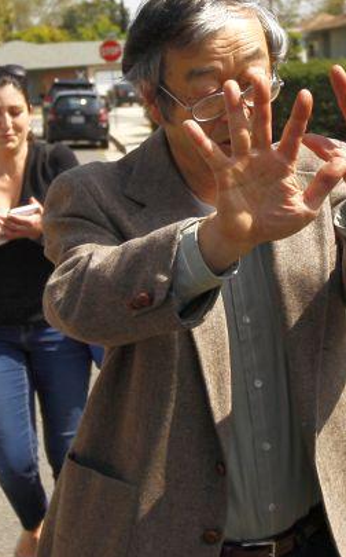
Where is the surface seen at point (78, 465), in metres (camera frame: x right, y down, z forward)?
(-0.17, 0.34, 2.29)

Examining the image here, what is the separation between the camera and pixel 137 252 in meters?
2.03

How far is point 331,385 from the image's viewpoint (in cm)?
225

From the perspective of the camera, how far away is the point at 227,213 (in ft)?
6.07

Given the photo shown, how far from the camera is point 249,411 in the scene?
87.3 inches

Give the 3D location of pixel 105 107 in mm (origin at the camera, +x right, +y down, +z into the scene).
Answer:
(-1763, -4420, 32637)

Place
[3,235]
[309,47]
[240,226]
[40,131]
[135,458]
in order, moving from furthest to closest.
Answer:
[309,47], [40,131], [3,235], [135,458], [240,226]

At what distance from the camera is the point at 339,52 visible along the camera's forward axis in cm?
5473

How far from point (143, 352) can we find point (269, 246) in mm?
291

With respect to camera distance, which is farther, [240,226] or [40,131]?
[40,131]

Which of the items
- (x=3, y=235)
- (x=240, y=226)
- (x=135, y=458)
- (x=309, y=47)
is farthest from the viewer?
(x=309, y=47)

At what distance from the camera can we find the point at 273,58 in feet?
7.52

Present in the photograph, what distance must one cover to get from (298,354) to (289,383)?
7cm

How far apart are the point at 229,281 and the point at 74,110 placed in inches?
1192

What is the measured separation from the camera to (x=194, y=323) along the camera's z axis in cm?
202

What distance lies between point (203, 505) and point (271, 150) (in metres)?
0.68

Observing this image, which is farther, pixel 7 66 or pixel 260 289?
pixel 7 66

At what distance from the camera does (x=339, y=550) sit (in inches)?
87.5

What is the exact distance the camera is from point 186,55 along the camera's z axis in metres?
2.14

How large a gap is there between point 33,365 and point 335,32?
52.1m

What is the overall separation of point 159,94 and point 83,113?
30206 millimetres

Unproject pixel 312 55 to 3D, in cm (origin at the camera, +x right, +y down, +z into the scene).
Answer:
(668, -1066, 6003)
